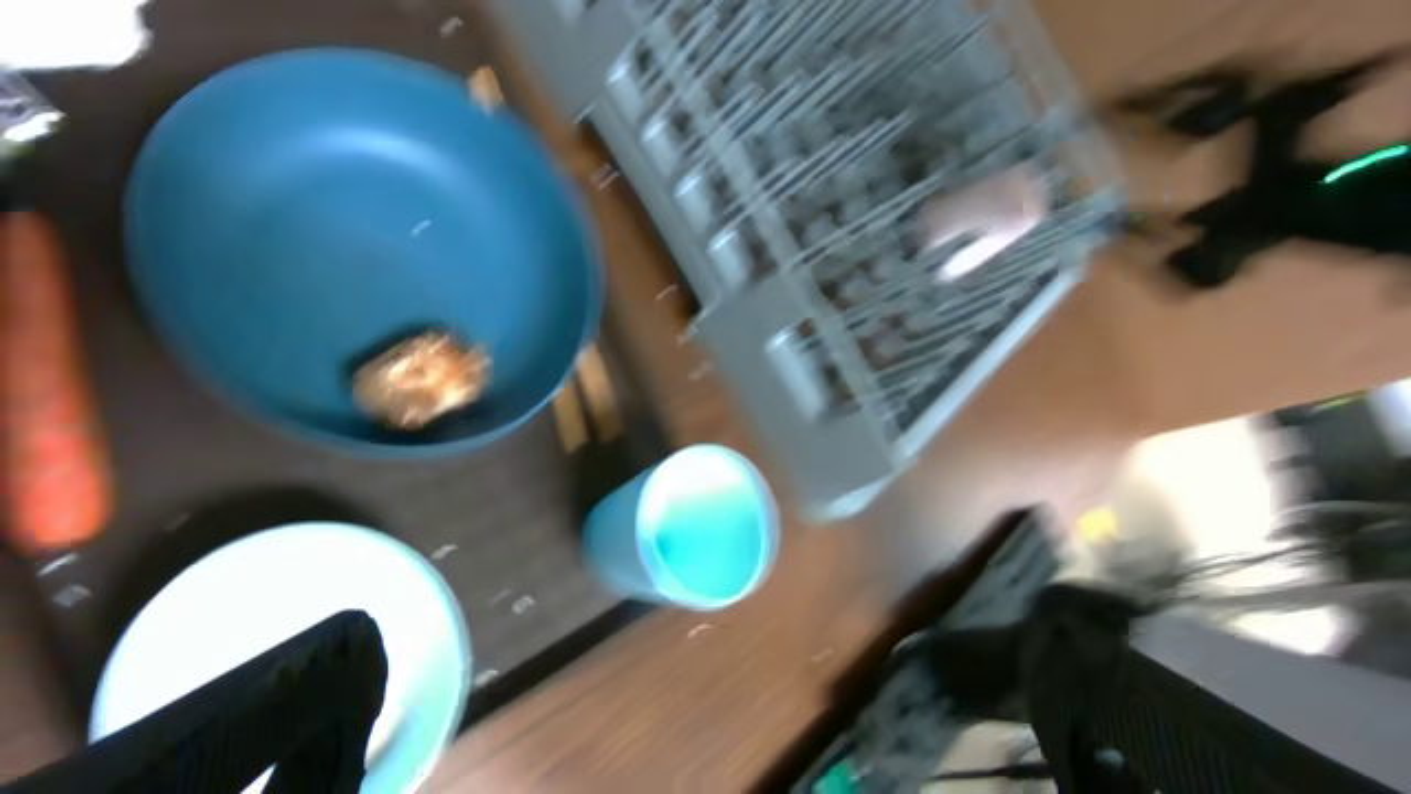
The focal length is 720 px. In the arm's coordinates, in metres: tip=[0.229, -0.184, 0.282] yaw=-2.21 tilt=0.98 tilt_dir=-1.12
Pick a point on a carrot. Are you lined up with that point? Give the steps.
Carrot: pixel (56, 481)
Going straight down, the gripper lands at: (342, 662)
Offset right in the image ≈ -0.111 m
Offset up in the image ≈ 0.060 m
Image right, in the arm's axes = (cos(yaw), sin(yaw)) = (cos(-2.21), sin(-2.21)) = (-0.597, -0.803)
Image up, in the arm's axes = (-sin(yaw), cos(yaw)) = (0.803, -0.597)
Move = offset right · image right + offset up · image up = -0.111 · (-0.597, -0.803) + 0.060 · (0.803, -0.597) = (0.114, 0.053) m
New position = tip + move = (0.229, -0.184) + (0.114, 0.053) = (0.343, -0.131) m
Length of the move = √(0.114² + 0.053²) = 0.126 m
Lined up (within 0.02 m)? 0.126 ≥ 0.02, so no
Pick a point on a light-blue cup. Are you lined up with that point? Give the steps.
Light-blue cup: pixel (684, 528)
Going straight down, the gripper lands at: (342, 662)
Offset right in the image ≈ 0.157 m
Offset up in the image ≈ 0.074 m
Image right, in the arm's axes = (cos(yaw), sin(yaw)) = (cos(-2.21), sin(-2.21)) = (-0.597, -0.803)
Image up, in the arm's axes = (-sin(yaw), cos(yaw)) = (0.803, -0.597)
Move = offset right · image right + offset up · image up = 0.157 · (-0.597, -0.803) + 0.074 · (0.803, -0.597) = (-0.034, -0.170) m
New position = tip + move = (0.229, -0.184) + (-0.034, -0.170) = (0.195, -0.354) m
Length of the move = √((-0.034)² + (-0.170)²) = 0.173 m
Lined up (within 0.02 m)? 0.173 ≥ 0.02, so no
